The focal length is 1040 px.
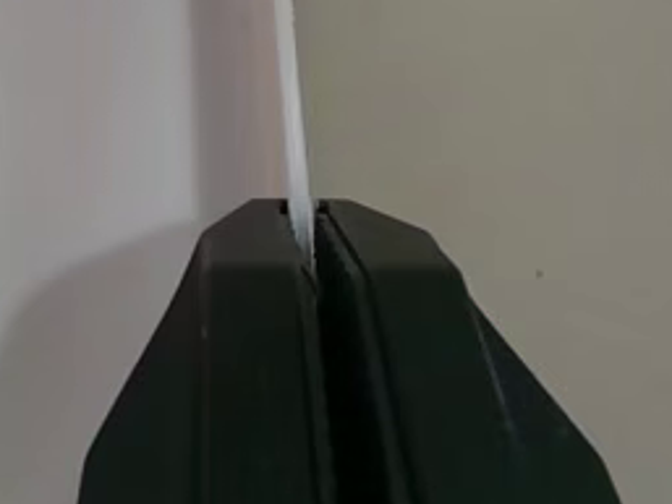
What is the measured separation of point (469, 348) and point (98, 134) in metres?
0.06

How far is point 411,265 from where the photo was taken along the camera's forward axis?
0.08 metres

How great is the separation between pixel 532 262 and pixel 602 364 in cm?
1.4

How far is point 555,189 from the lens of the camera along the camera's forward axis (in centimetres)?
12.9

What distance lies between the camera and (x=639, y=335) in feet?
0.40

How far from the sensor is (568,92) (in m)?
0.14

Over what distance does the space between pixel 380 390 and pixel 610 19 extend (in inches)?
3.48

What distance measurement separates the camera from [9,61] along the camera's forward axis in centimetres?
12.3

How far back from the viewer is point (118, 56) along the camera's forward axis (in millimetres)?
126

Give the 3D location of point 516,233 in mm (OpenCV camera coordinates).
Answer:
(21, -2, 126)

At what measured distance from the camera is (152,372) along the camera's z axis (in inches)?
2.75

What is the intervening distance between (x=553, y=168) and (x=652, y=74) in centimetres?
2.1

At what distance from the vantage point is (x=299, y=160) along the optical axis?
0.375 ft

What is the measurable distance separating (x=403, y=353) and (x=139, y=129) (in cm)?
6.2

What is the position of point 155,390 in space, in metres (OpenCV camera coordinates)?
(-0.012, 0.009, 0.069)

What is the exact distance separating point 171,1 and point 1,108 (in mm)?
26

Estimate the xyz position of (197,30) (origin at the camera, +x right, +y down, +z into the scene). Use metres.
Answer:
(-0.018, -0.029, 0.130)

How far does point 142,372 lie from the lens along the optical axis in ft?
0.23
